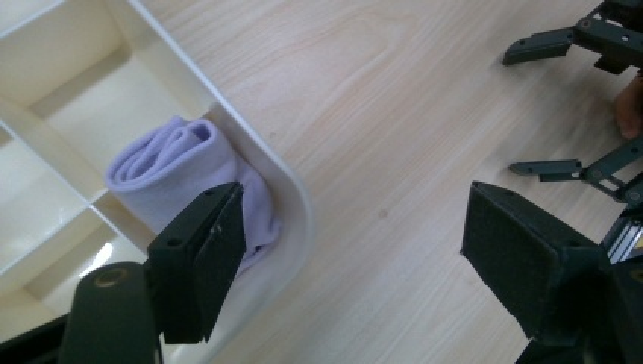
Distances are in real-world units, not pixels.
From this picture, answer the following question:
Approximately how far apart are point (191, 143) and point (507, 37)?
0.251 meters

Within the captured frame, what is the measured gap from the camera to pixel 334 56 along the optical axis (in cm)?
20.6

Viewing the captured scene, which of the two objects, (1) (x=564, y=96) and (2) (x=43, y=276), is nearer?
(2) (x=43, y=276)

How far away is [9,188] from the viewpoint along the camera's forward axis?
0.498ft

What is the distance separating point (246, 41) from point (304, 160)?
0.076 metres

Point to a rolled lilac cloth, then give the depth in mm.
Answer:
(182, 172), 111 mm

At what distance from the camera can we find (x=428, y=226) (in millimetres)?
220

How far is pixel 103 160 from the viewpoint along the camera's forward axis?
0.537ft

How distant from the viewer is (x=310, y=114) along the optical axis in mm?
200

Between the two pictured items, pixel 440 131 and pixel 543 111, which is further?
pixel 543 111

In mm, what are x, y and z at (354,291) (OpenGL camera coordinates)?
(20, -67, -202)

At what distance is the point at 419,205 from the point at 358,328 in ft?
0.286

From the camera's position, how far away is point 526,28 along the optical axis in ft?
0.842

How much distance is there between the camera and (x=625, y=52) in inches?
8.09

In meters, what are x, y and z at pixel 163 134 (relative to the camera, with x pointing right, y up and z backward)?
(-0.057, 0.017, -0.117)

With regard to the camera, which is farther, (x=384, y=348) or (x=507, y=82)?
(x=507, y=82)

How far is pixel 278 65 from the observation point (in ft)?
0.642

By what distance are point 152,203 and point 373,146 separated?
0.454ft
